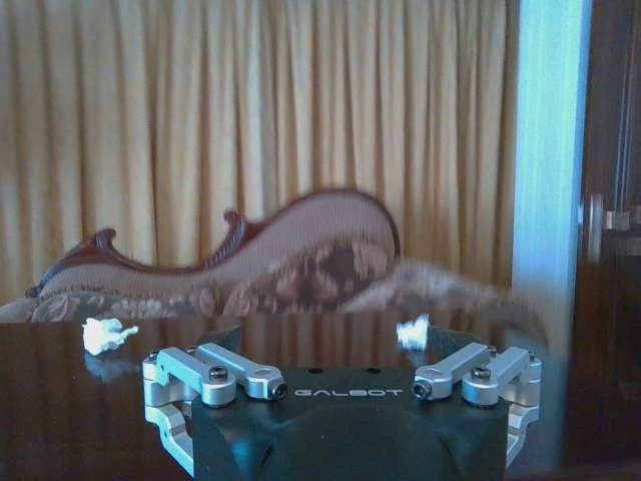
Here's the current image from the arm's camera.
The surface at <508, 70> and the surface at <227, 210> sit about 2.0 metres from each other.
Looking at the surface at <453, 259> and the surface at <556, 28>, the camera sits closer to the surface at <556, 28>.
Comparing the surface at <508, 70> and the surface at <606, 338>, the smaller distance from the camera belongs to the surface at <606, 338>.
The camera sees the surface at <341, 337> at a depth of 0.6 metres.
The camera is separated from the surface at <255, 172> by 2.3 metres.
The camera's distance to the surface at <227, 210> comes out to 1.9 metres.
